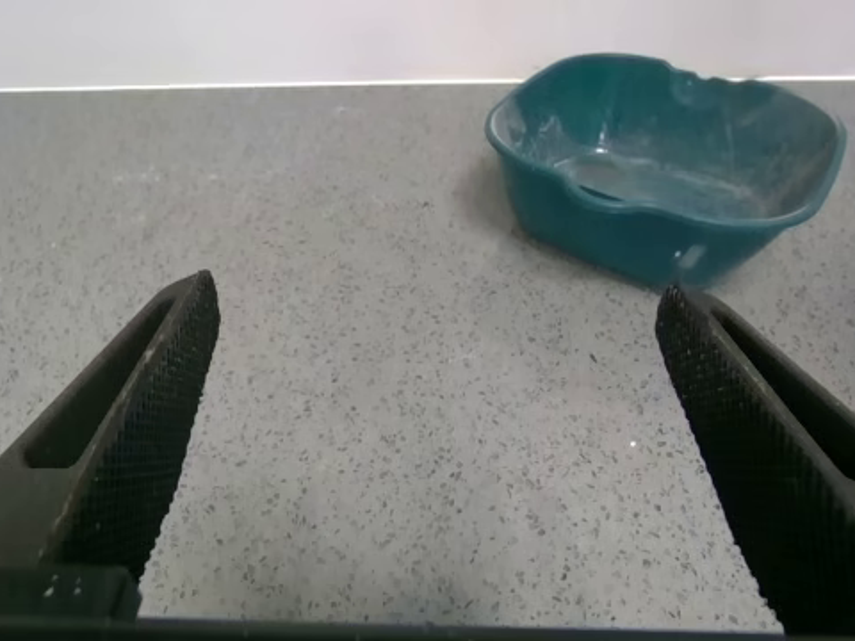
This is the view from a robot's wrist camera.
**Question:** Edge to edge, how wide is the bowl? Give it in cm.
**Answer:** About 19.5 centimeters.

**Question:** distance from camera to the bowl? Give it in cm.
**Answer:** About 45.9 centimeters.

